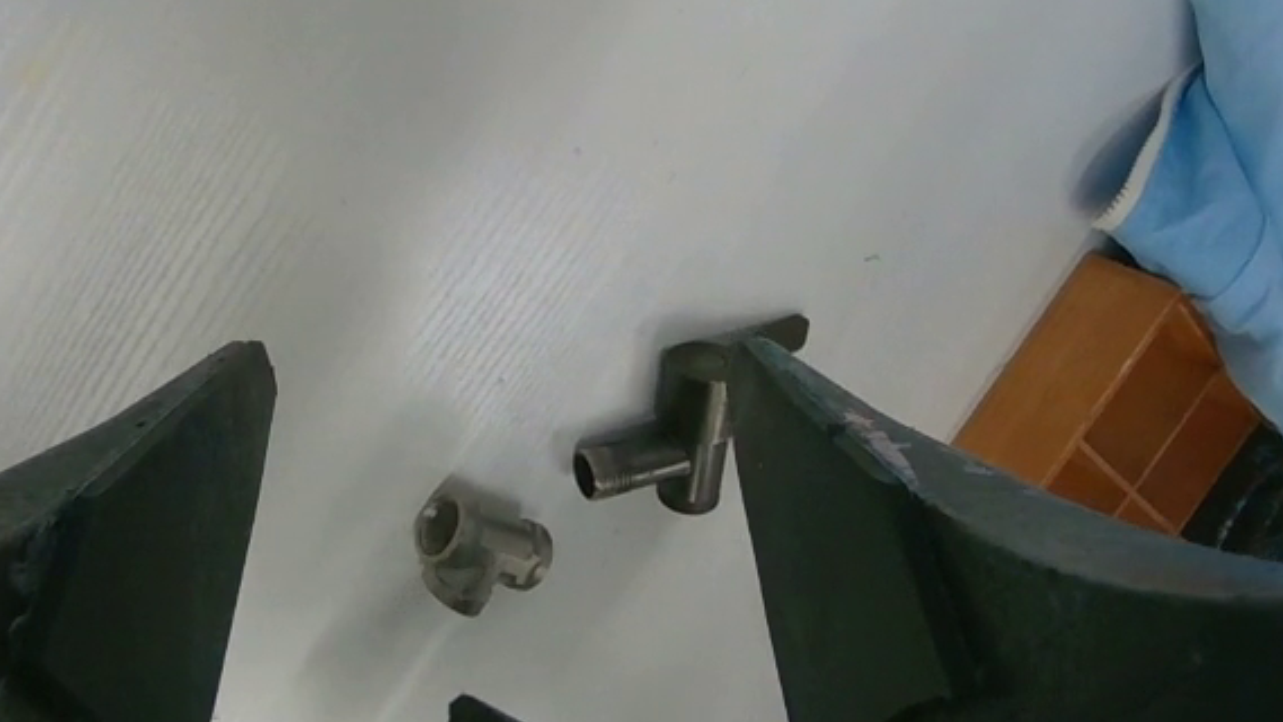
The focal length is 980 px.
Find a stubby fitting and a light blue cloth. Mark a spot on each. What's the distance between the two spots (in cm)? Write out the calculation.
Stubby fitting: at (479, 549), depth ~ 33.9 cm
Light blue cloth: at (1281, 208), depth ~ 45.1 cm
Difference across the image ~ 39.1 cm
Depth difference = 45.1 - 33.9 = 11.2 cm
Total distance = sqrt(difference across the image**2 + depth difference**2) = sqrt(39.1**2 + 11.2**2) = 40.7 cm
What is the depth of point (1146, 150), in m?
0.455
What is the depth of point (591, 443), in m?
0.378
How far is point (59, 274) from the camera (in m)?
0.261
